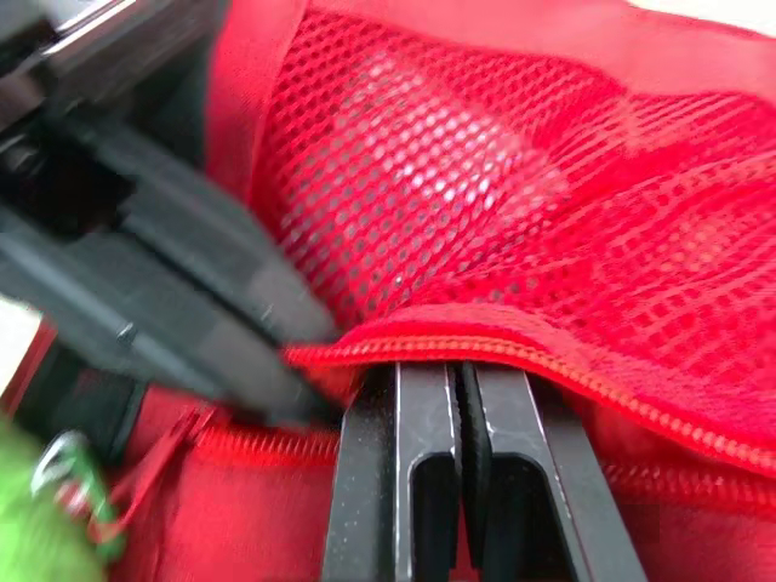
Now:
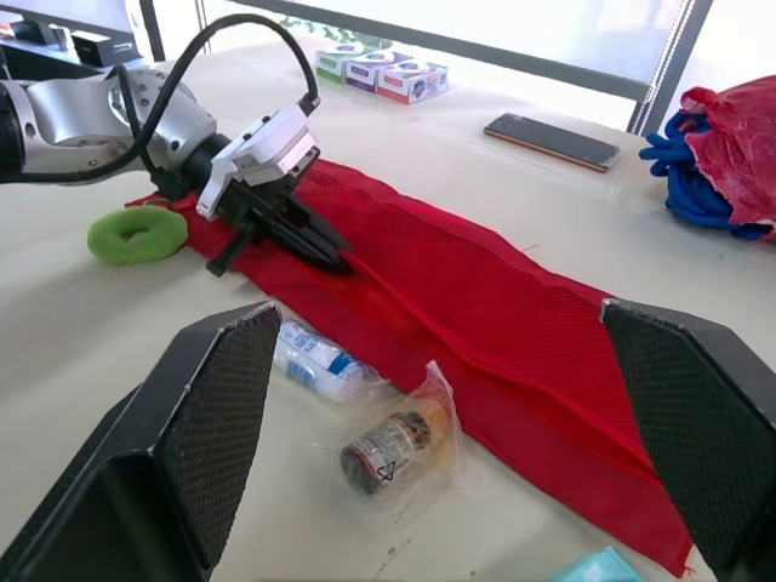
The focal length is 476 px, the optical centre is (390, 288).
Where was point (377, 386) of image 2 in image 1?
out of view
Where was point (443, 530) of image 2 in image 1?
out of view
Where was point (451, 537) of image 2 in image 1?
out of view
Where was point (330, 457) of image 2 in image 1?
out of view
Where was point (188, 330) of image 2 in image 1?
on the gripper
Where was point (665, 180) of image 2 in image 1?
out of view
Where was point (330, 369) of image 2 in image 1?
out of view
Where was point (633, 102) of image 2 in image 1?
out of view
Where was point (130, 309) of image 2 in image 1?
out of view
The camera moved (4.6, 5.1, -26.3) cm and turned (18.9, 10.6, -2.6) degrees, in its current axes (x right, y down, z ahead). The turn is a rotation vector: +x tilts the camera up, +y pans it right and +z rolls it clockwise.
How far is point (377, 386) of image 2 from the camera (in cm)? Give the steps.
Match in image 1: out of view, so can't triangulate
Depth by eye: about 28.9 cm
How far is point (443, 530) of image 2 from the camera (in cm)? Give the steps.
Match in image 1: out of view, so can't triangulate
Depth by eye: about 22.6 cm
